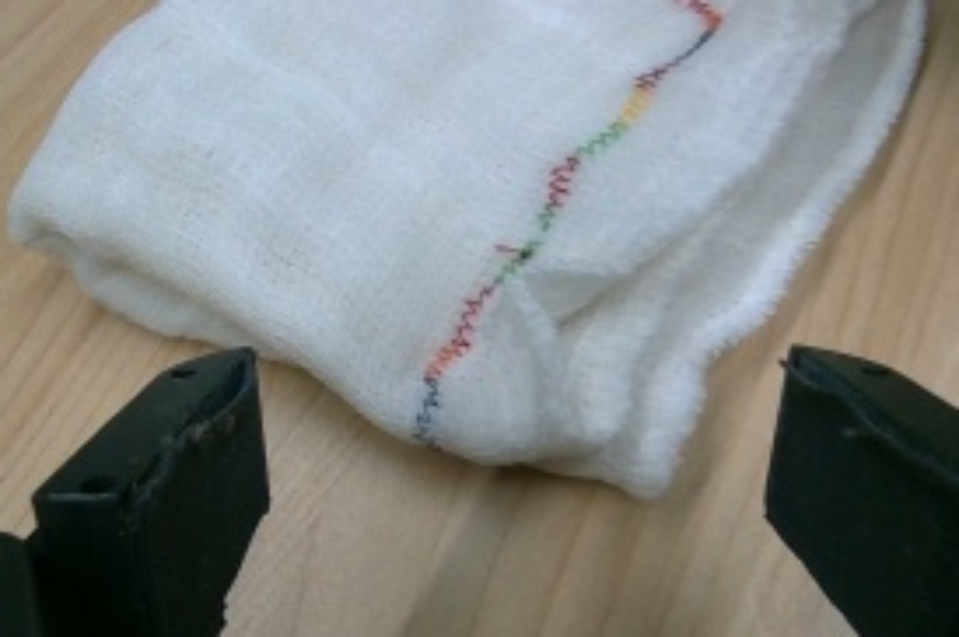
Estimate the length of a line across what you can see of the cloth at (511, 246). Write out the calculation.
Actual size ≈ 15.5 cm
Endpoints: (36, 246), (806, 246)
Apparent size = 806 − 36 = 770 px
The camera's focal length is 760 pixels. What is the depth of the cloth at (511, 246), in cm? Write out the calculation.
Depth = focal length × actual size ÷ apparent size = 760 × 15.5 ÷ 770 = 15.3 cm
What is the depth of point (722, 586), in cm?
12.8
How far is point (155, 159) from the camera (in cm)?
14.5
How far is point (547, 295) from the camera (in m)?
0.132
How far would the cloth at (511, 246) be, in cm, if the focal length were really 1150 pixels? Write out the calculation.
Depth = focal length × actual size ÷ apparent size = 1150 × 15.5 ÷ 770 = 23.1 cm
